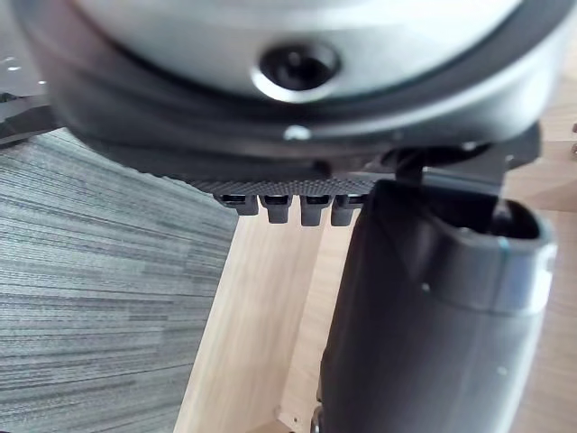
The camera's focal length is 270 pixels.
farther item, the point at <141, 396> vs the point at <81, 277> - the point at <141, 396>
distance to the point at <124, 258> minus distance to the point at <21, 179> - 14.4 cm
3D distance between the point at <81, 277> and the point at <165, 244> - 16.9 cm
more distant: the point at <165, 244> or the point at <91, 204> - the point at <165, 244>
